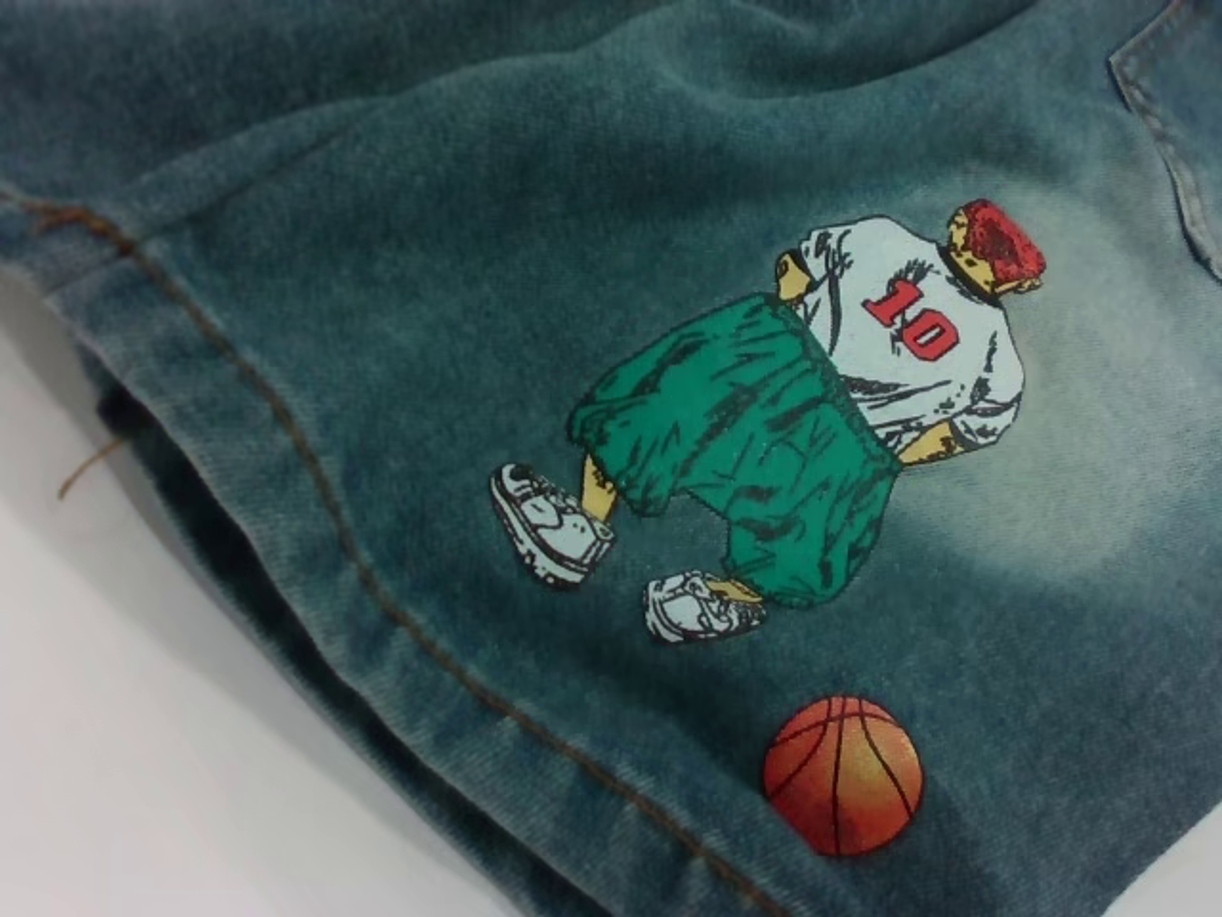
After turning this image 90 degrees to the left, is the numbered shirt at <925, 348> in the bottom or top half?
Top.
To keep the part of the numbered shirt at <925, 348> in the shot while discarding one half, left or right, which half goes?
Left.
